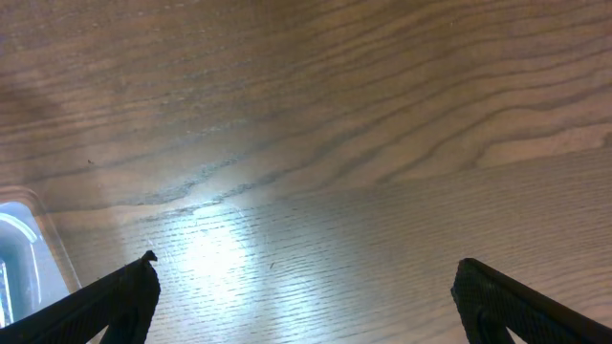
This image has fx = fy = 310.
Query: Are the camera and the spot at pixel x=225, y=100 more than 0.13 m apart?
Result: Yes.
Query: what is distance of the spot at pixel x=71, y=80 to the camera
Result: ~0.207 m.
Query: The spot at pixel x=593, y=219 and the spot at pixel x=340, y=103: which one is nearer to the camera?
Result: The spot at pixel x=340, y=103.
Query: Camera-to-spot at pixel x=490, y=117 range?
Result: ~0.229 m.
Query: Estimate the camera's range to the spot at pixel x=320, y=236.
Result: ~0.252 m.
Query: What is the distance between the camera and the spot at pixel x=366, y=225?
Result: ~0.251 m.
